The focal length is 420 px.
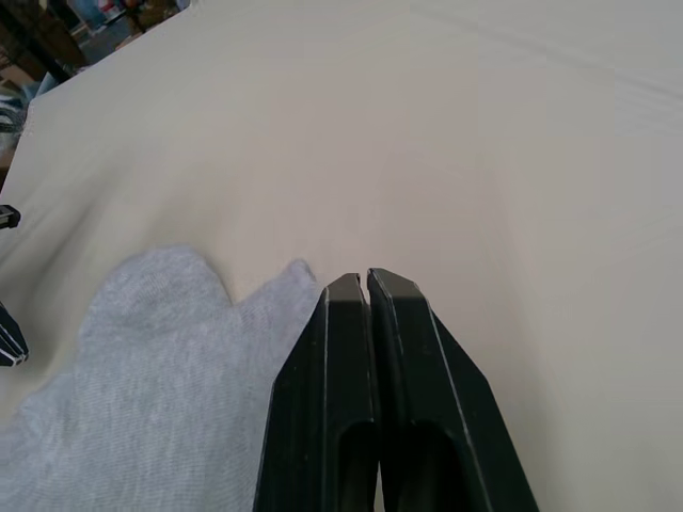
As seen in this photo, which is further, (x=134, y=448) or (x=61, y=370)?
(x=61, y=370)

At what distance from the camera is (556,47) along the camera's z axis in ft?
0.67

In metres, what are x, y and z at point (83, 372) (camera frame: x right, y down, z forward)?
(-0.109, 0.051, 0.174)

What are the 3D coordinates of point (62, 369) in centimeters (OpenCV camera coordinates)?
(-13.3, 5.6, 19.7)

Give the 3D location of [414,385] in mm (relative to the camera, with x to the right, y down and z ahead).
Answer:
(11, 19, 61)

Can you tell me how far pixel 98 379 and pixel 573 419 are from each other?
0.559 ft

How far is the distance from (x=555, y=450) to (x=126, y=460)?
0.14 meters

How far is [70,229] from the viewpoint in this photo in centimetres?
28.6

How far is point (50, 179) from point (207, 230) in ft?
0.75

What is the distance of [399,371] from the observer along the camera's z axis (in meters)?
0.06

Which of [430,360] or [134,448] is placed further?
[134,448]

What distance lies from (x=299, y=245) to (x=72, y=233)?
0.628 ft

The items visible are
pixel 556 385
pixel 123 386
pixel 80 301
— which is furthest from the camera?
pixel 80 301

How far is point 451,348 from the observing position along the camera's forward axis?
67mm

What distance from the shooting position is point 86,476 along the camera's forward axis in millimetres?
145

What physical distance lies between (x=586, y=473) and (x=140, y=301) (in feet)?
0.61

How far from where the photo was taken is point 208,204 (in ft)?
0.78

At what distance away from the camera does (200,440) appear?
136 millimetres

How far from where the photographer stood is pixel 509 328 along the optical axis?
12.9cm

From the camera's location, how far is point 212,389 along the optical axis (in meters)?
0.15

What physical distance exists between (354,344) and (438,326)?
15 mm

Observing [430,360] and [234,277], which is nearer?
[430,360]

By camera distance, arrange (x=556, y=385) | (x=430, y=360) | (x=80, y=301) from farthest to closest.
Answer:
(x=80, y=301) → (x=556, y=385) → (x=430, y=360)
